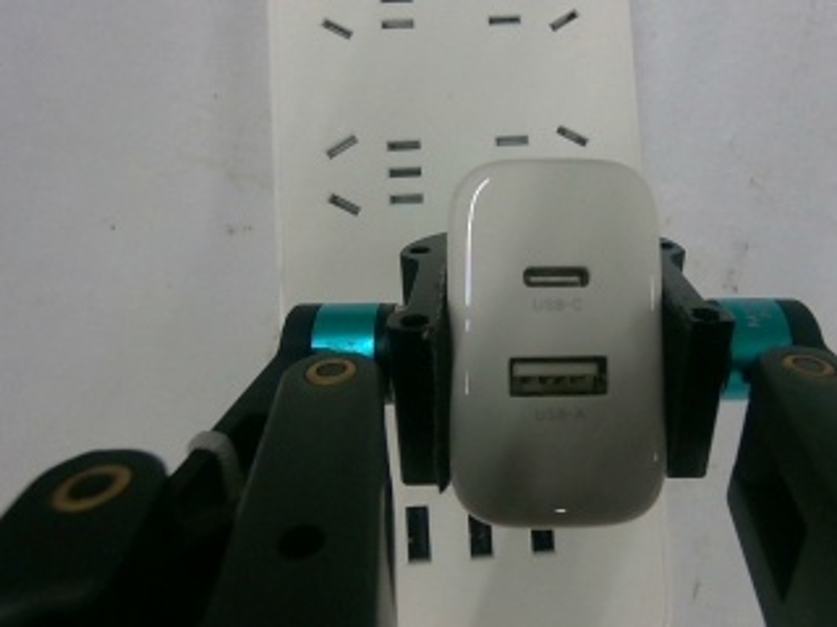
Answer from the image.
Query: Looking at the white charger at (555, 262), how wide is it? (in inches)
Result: around 1.3in
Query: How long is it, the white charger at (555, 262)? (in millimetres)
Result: around 60mm
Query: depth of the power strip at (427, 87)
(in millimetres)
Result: around 132mm
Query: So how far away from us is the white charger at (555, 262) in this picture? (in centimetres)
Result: around 9.2cm
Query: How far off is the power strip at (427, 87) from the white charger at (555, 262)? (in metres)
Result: around 0.065m
